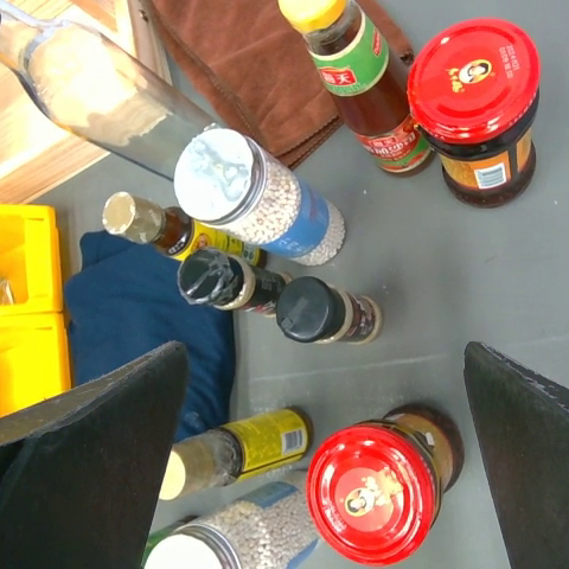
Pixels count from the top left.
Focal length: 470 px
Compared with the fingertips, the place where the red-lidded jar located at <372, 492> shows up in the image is lower.
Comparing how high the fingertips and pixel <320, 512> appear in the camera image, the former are higher.
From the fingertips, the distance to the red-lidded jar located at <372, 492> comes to 4.4 inches.
